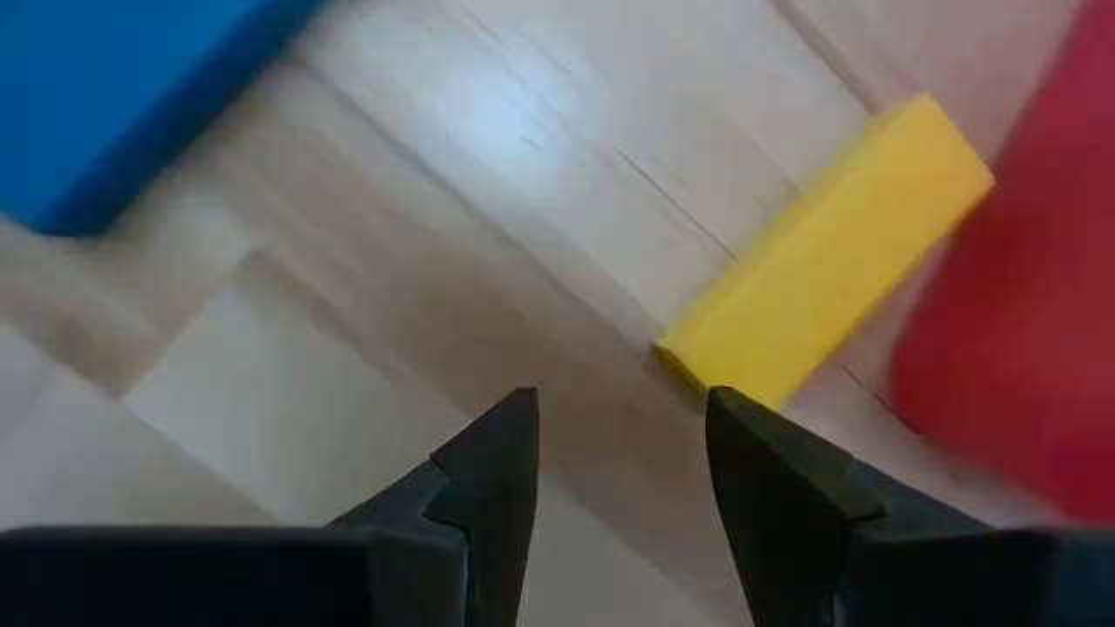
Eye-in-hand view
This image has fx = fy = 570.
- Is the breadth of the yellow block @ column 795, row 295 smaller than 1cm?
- no
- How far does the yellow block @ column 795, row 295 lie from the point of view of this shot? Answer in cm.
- 11.5cm
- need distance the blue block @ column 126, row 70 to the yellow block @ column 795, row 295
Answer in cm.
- 12.9cm
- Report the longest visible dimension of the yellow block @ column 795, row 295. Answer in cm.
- 7.5cm
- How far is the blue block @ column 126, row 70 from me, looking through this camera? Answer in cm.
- 9.7cm
